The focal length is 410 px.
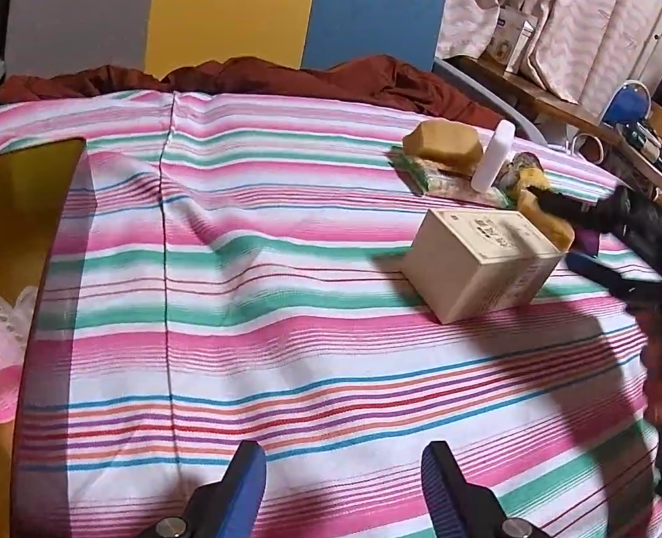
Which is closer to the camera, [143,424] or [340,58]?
[143,424]

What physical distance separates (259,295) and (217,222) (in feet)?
0.22

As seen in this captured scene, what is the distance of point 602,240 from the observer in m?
0.42

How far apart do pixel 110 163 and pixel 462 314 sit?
277 millimetres

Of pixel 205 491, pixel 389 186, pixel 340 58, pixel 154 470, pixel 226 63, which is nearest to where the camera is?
pixel 205 491

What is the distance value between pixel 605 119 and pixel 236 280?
200.2 cm

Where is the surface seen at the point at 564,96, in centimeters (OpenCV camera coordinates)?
(82.0, -66.7, 119.7)

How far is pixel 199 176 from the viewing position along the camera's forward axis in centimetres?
30.7

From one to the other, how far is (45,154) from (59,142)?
0.01 metres

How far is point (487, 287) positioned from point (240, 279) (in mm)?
146

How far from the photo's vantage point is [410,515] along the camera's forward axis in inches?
5.87

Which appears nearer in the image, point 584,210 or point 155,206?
point 584,210

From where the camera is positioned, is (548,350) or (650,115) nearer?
(548,350)

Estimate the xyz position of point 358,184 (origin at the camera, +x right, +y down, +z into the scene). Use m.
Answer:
(0.023, -0.073, 0.342)

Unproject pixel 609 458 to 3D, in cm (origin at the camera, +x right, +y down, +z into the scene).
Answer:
(18.0, 11.2, 19.2)

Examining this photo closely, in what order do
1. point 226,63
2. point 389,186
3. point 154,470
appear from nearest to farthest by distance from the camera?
point 154,470 < point 389,186 < point 226,63

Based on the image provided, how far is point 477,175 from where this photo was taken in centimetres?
35.1

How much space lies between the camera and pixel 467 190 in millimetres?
364

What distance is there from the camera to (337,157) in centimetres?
37.4

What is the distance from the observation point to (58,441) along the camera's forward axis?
127 mm

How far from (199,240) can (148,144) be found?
14.9 centimetres

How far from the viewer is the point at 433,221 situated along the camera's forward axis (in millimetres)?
235

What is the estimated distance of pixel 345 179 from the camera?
1.127 feet
